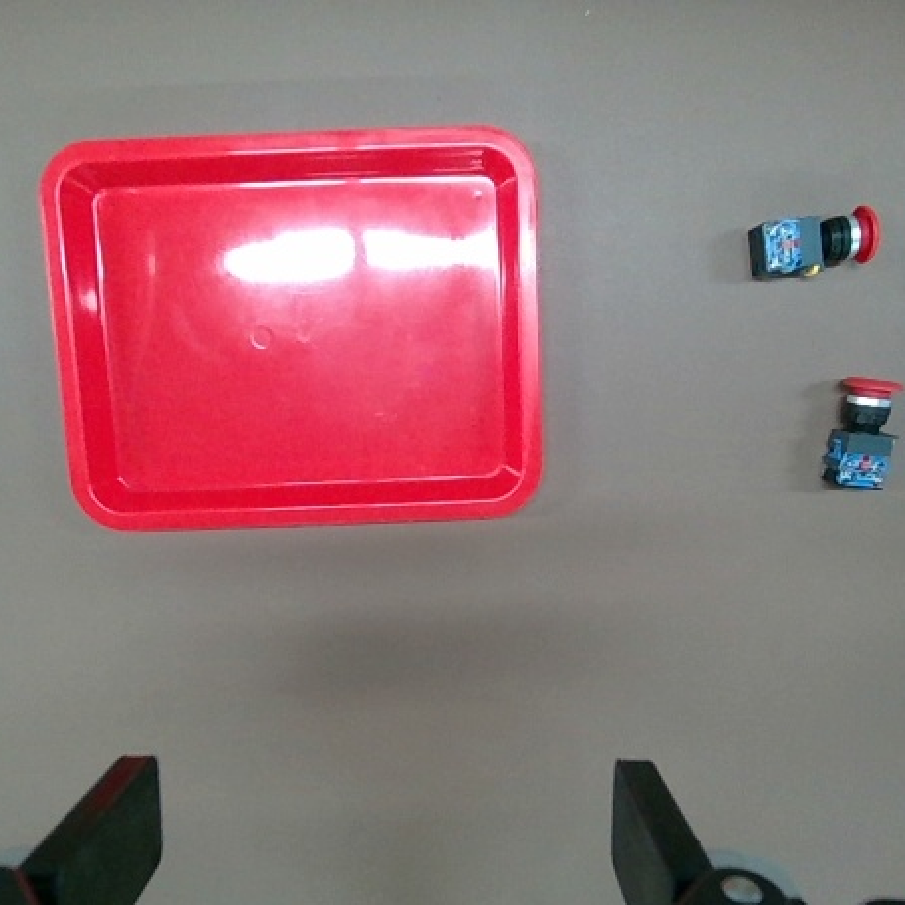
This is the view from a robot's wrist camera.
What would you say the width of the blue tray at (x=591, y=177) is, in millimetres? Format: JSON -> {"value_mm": null}
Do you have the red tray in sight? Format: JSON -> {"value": true}
